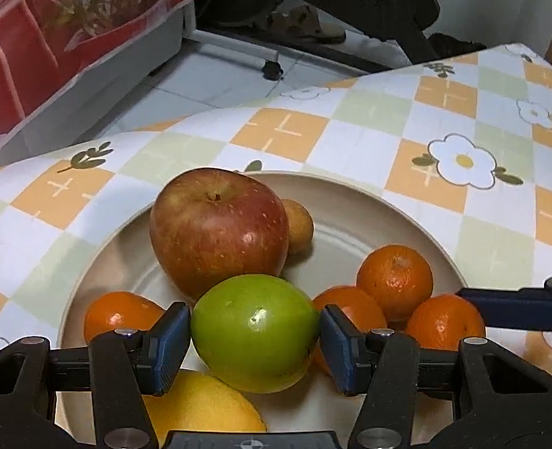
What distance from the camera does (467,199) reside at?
26.6 cm

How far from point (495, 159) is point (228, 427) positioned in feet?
0.882

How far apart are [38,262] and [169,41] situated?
1018 millimetres

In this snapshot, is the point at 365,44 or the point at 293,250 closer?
the point at 293,250

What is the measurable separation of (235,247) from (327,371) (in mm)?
71

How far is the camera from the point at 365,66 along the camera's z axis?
1158 millimetres

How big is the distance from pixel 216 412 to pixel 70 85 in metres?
0.852

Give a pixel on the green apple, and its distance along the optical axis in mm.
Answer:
[254,333], 139 mm

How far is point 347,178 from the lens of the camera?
0.274 metres

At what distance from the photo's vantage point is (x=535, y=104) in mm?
343

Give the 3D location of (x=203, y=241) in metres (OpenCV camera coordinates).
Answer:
(-0.029, 0.007, 0.172)

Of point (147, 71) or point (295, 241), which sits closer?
point (295, 241)

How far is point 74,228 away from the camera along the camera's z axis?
24.0 cm

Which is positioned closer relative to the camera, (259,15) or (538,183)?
(538,183)

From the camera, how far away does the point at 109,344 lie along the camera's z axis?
9.8 cm

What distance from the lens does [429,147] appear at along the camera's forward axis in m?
0.295

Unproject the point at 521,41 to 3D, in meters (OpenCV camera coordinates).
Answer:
(0.756, -0.545, 1.062)

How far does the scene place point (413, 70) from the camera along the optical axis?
37.9 centimetres
